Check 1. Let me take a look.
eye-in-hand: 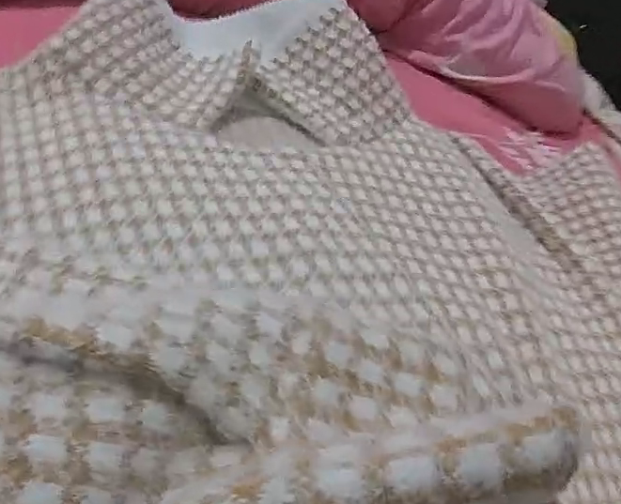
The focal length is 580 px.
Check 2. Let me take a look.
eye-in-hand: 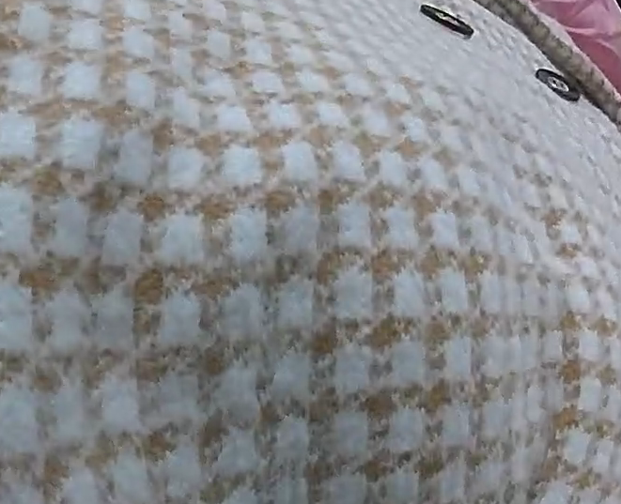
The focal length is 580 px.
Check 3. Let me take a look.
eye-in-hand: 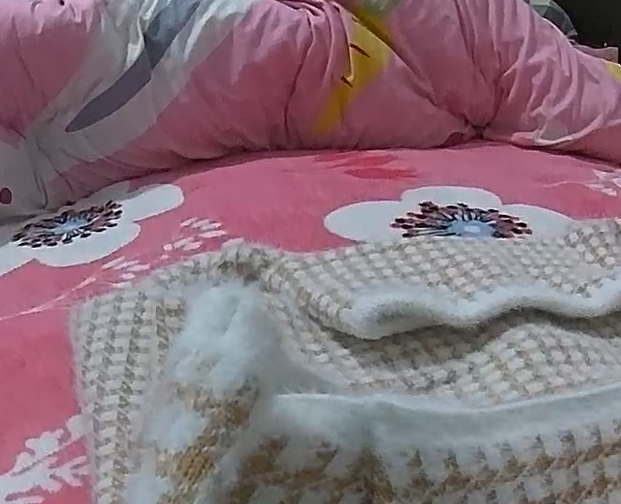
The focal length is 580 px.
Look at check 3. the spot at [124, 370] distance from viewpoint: 287mm
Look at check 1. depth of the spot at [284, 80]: 342mm
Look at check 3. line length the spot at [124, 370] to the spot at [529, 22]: 754mm
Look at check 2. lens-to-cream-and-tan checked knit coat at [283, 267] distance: 106mm
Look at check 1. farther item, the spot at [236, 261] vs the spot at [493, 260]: the spot at [493, 260]
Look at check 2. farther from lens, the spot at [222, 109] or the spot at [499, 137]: the spot at [499, 137]
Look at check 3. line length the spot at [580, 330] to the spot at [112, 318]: 273mm
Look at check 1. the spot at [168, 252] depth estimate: 203mm
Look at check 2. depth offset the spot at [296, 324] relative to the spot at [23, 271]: 27mm
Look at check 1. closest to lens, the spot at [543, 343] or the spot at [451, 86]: the spot at [543, 343]
